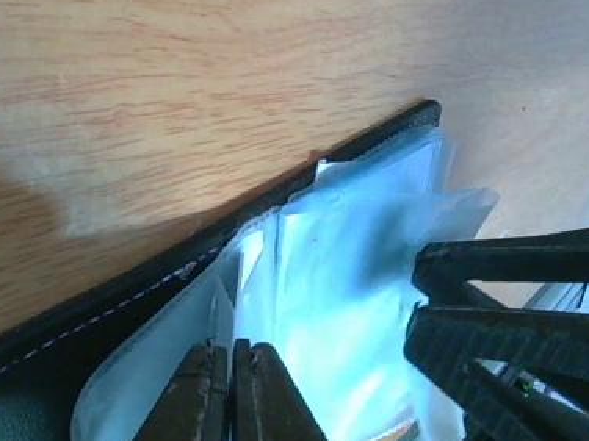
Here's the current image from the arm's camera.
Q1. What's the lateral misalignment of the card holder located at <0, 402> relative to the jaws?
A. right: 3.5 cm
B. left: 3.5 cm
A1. B

